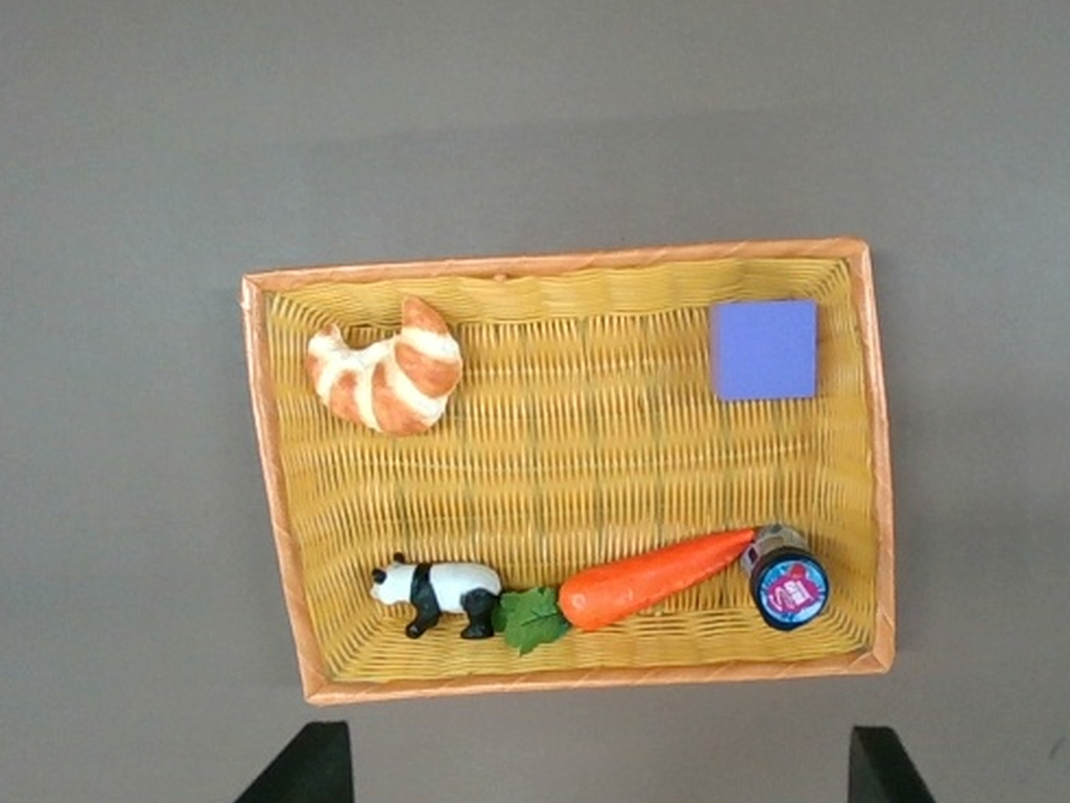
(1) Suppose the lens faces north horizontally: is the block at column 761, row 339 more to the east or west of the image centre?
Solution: East
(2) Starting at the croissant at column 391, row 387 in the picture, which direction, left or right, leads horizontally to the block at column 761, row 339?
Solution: Right
